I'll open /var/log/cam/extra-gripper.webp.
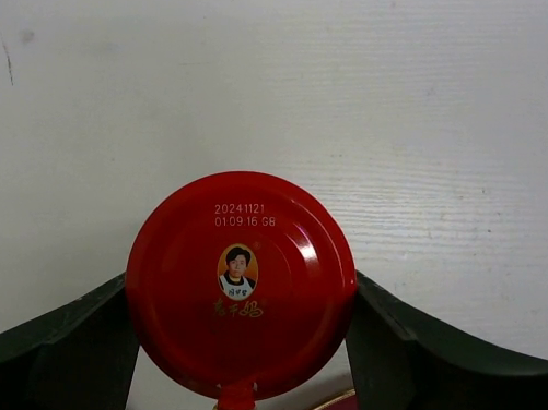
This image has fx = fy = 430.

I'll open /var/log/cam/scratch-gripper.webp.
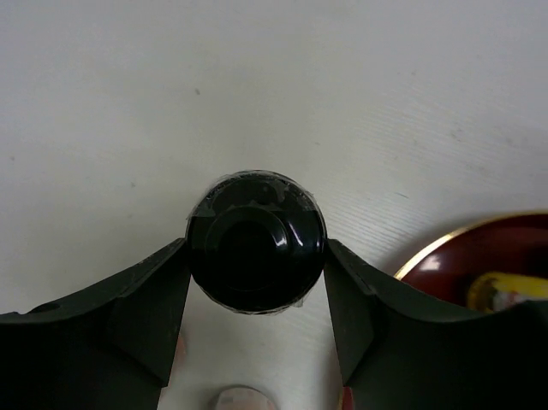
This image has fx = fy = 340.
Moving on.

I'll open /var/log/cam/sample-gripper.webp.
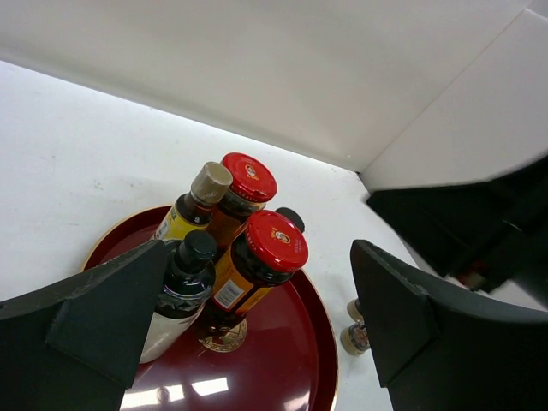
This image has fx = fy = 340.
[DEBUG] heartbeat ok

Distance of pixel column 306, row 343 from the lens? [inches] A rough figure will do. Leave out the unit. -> 16
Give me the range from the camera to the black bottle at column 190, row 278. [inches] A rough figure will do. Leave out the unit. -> 9
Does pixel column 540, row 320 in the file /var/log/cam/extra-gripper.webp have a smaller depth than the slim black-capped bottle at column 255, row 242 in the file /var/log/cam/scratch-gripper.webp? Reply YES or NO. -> NO
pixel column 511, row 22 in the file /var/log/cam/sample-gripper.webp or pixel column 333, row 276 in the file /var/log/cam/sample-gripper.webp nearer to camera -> pixel column 333, row 276 in the file /var/log/cam/sample-gripper.webp
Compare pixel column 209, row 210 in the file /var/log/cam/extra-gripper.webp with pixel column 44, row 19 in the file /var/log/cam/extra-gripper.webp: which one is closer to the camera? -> pixel column 209, row 210 in the file /var/log/cam/extra-gripper.webp
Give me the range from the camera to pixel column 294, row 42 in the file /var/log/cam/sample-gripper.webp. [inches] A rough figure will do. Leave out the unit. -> 24
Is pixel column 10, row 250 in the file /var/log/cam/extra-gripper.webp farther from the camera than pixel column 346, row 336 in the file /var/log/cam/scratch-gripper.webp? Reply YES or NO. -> YES
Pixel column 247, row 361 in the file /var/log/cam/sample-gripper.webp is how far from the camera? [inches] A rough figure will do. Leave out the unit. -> 14
